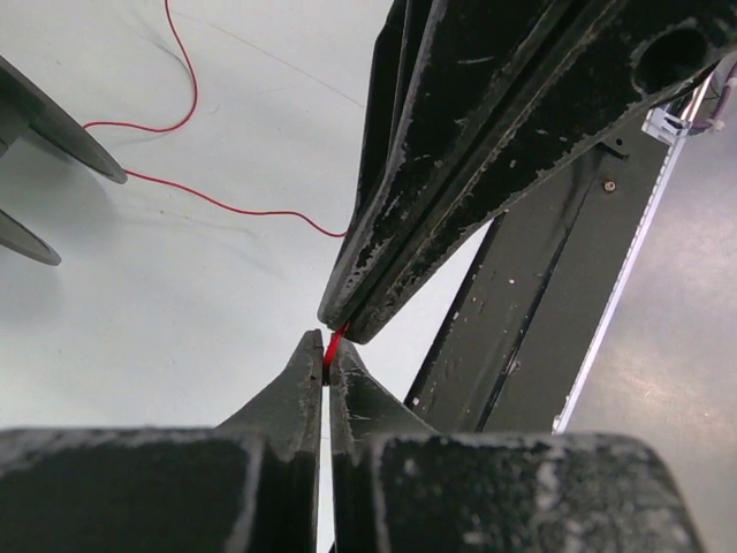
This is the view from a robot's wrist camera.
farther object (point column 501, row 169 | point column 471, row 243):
point column 471, row 243
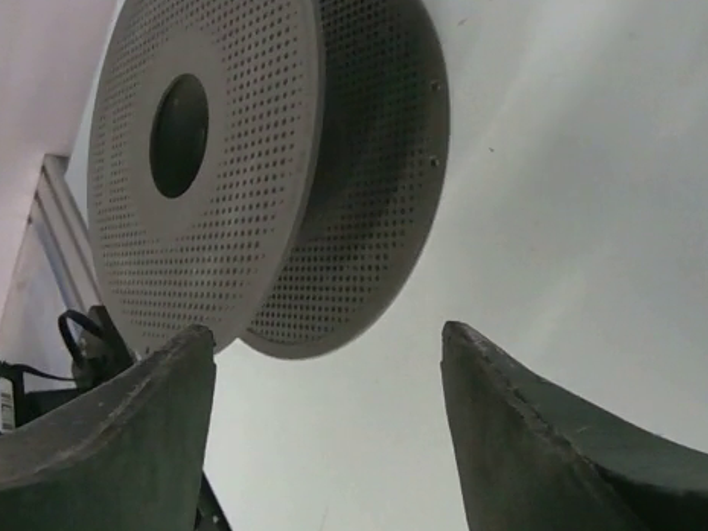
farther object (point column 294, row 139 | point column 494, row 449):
point column 294, row 139
